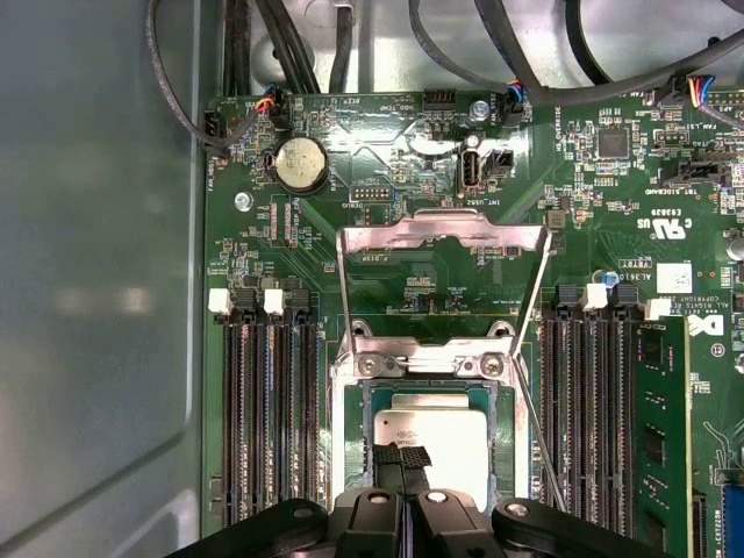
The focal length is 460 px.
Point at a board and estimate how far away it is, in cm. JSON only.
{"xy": [593, 169], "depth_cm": 17.9}
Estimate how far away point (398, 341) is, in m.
0.17
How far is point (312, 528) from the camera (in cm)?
10.0
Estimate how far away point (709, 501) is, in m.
0.17
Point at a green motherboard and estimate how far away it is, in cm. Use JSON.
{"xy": [631, 183], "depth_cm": 17.8}
